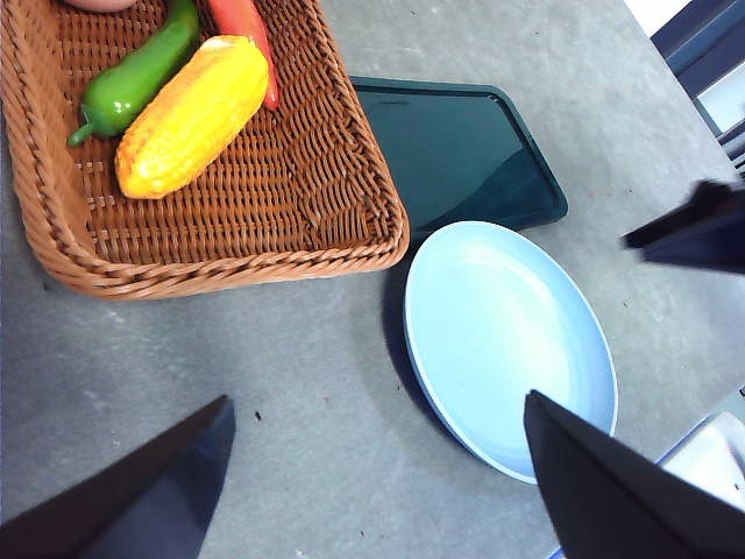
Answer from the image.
Operator: Swinging the camera to the left, is the plate seen at (x=506, y=337) lost from view later or earlier than the middle of the current shot?
Robot: Earlier
Operator: If the image were rotated 180 degrees, which side would the plate seen at (x=506, y=337) be on, left or right?
Robot: Left
Operator: Would the corn have to move leftward in the picture to reach its centre?
Robot: No
